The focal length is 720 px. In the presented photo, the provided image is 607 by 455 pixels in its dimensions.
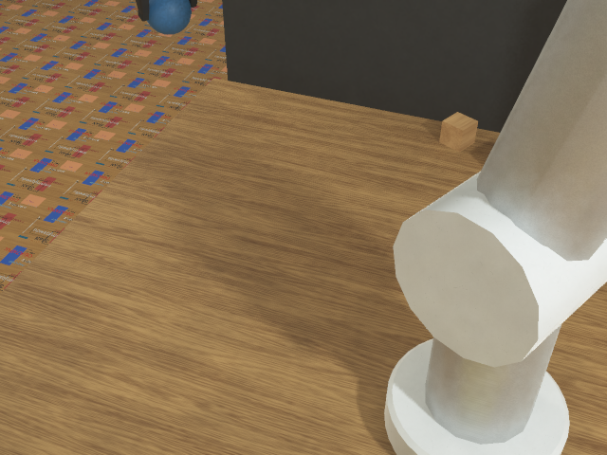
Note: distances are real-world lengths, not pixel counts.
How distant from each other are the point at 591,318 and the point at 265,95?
54.2 centimetres

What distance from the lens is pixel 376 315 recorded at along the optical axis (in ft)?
2.29

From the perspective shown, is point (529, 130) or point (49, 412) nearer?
point (529, 130)

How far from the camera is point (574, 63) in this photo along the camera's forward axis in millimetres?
344

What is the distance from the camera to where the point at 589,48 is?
334 millimetres

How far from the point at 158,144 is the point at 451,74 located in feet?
1.35

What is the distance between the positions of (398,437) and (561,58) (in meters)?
0.33

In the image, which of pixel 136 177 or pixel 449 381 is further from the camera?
pixel 136 177

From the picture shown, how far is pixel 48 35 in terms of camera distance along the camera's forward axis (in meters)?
2.63

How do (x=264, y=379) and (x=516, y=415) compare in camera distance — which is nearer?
(x=516, y=415)

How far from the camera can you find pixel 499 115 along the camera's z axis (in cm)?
101.2

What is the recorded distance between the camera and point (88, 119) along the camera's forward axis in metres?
2.18

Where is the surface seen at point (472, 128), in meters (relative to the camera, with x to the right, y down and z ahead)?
(0.213, -0.125, 0.912)

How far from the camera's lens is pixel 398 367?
1.987 ft

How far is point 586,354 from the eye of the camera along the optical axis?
26.09 inches

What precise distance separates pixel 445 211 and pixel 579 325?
1.102ft

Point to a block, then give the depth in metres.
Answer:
[458,132], 0.903 metres

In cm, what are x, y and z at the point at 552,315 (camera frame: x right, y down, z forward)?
(14.4, 5.1, 41.9)
